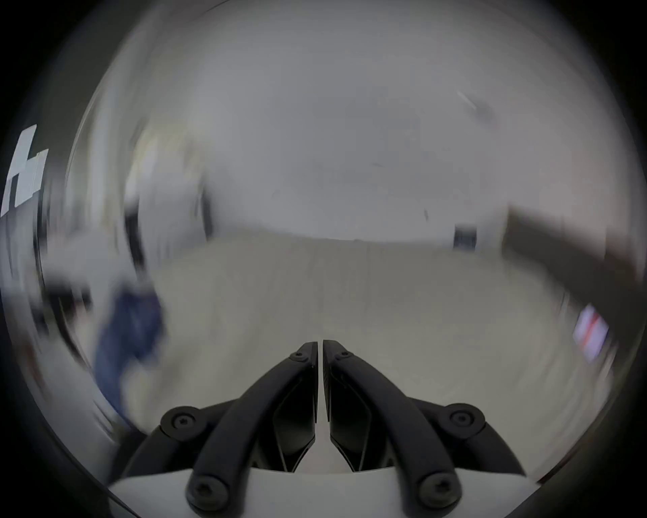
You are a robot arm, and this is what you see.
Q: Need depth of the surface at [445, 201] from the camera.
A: 101.8 centimetres.
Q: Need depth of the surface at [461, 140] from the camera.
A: 83.5 centimetres.
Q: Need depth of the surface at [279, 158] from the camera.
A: 109.3 centimetres.
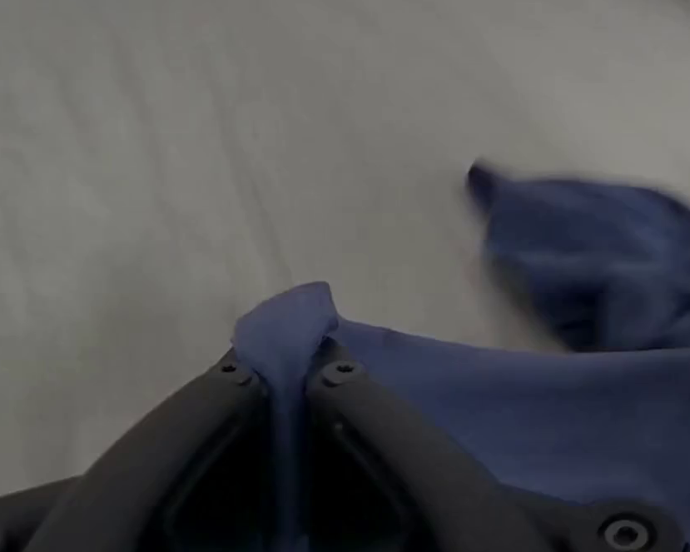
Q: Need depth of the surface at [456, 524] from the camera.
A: 6.1 centimetres.
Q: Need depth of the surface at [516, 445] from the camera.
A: 17.3 centimetres.
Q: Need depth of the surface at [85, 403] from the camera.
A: 16.6 centimetres.
